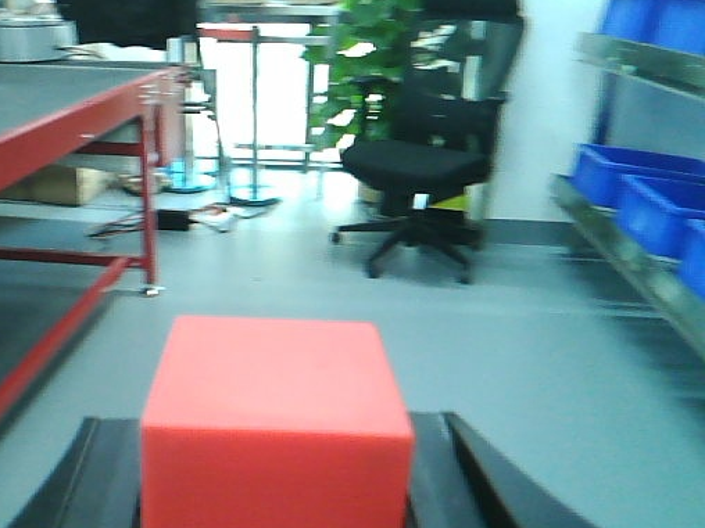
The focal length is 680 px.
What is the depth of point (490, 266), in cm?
273.6
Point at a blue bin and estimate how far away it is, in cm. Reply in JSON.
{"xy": [601, 165], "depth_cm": 230.4}
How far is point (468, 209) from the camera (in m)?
3.033
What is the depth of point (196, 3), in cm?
238.4
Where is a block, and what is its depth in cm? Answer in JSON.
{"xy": [278, 441], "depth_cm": 8.2}
